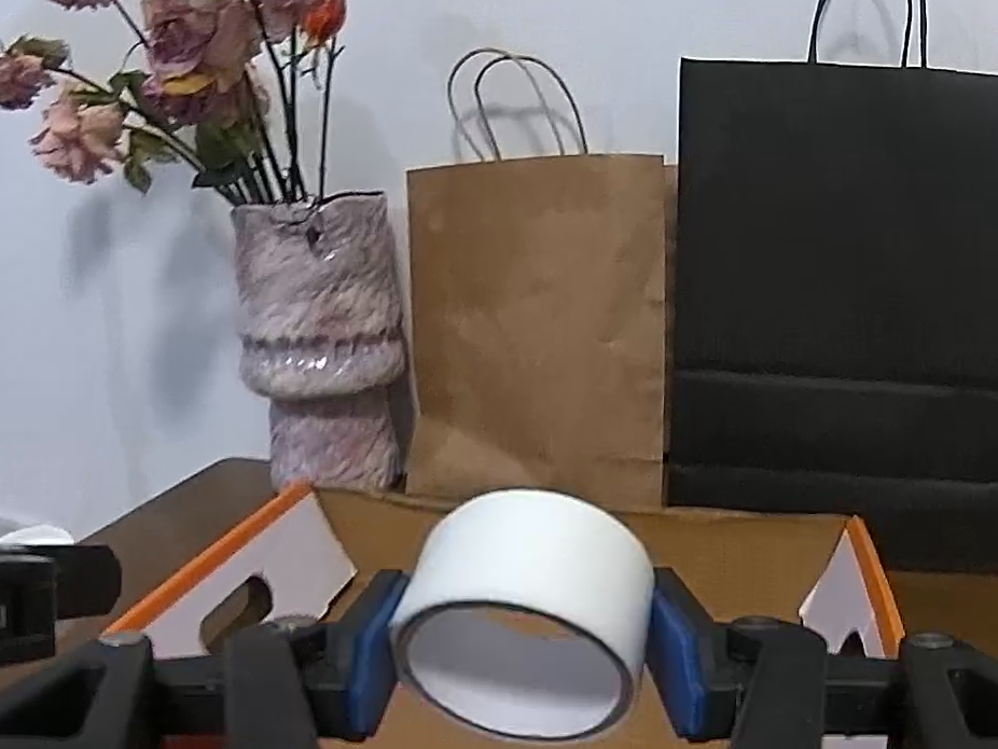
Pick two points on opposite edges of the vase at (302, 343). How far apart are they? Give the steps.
True size ≈ 12.7 cm
Edge pixels: (241, 346), (403, 340)
Size in pixels = √((403 − 241)² + (346 − 340)²) = 162 px
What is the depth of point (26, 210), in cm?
78.8
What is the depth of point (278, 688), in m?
0.081
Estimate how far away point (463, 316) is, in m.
0.603
